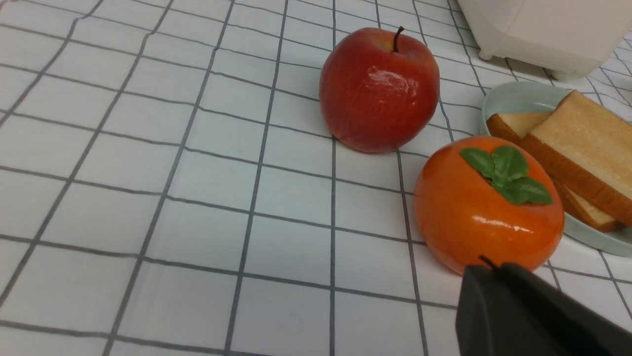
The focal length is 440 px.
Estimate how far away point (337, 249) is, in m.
0.244
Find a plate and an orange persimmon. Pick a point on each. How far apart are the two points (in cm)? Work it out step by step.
Plate: pixel (514, 97), depth ≈ 40.1 cm
Orange persimmon: pixel (486, 208), depth ≈ 21.9 cm
Gap across the image ≈ 12.9 cm
Depth gap = 40.1 − 21.9 = 18.2 cm
Distance = √(gap across the image² + depth gap²) = √(12.9² + 18.2²) = 22.3 cm
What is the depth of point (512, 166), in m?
0.249
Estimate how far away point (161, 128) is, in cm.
27.0
